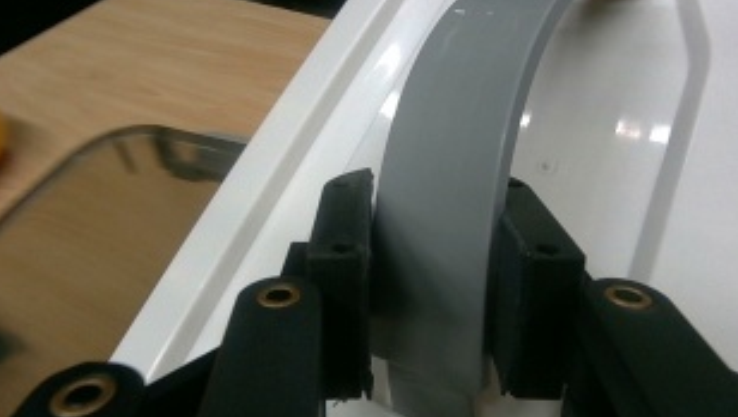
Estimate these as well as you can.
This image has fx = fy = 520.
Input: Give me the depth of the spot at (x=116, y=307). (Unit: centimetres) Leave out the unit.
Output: 34.9
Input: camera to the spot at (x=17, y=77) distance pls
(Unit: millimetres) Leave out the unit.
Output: 561
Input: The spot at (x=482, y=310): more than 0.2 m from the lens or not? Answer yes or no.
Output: no
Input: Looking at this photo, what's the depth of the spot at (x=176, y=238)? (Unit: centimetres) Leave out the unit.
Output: 38.7
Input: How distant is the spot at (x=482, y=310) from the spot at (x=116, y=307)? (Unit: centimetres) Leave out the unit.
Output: 32.7
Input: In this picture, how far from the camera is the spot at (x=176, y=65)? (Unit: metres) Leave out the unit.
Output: 0.549
